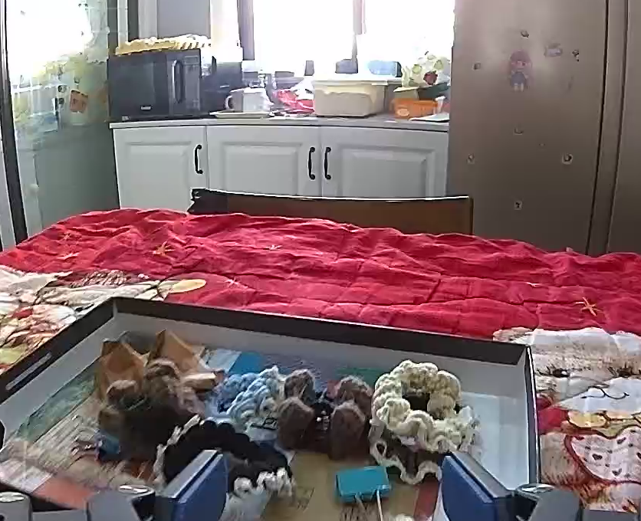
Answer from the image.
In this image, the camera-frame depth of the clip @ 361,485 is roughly 0.3 meters.
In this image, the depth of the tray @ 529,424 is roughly 0.3 meters.
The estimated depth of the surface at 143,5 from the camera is 2.3 meters.
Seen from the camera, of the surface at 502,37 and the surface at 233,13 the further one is the surface at 233,13.
